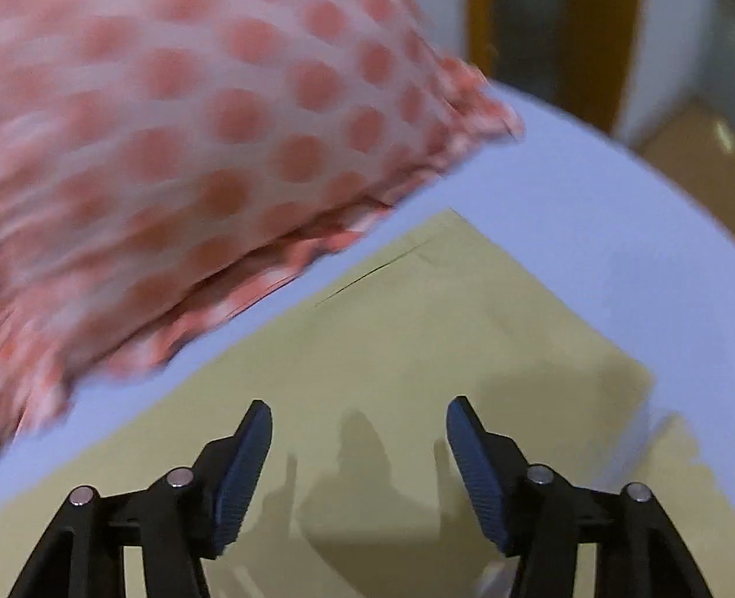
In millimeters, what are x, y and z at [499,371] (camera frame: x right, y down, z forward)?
(69, 37, 175)

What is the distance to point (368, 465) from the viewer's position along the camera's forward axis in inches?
6.25

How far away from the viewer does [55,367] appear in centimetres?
16.9

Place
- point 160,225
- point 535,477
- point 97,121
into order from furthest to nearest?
point 160,225 → point 97,121 → point 535,477

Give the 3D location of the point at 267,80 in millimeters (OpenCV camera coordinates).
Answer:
(-46, -103, 141)

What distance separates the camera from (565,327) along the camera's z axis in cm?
18.4

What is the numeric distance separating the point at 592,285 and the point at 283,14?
0.23 metres

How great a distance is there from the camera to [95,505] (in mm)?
54

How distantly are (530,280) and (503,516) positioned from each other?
6.56 inches

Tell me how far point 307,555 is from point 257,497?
3.9 cm

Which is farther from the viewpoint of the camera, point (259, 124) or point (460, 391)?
point (460, 391)

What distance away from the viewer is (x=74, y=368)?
0.17 metres

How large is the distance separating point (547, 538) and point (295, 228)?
22.0 centimetres

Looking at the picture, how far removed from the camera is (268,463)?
0.16 metres

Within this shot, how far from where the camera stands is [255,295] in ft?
0.73

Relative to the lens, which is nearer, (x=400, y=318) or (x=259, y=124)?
(x=259, y=124)

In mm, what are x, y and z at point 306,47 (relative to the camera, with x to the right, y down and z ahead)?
(-29, -124, 143)

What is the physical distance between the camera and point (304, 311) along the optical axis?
21.3cm

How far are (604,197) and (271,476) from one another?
307mm

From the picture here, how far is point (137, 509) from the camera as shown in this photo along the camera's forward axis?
0.06m

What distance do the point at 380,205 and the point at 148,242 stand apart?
0.16m

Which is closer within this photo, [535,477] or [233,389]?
[535,477]

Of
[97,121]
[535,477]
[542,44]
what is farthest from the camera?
[542,44]
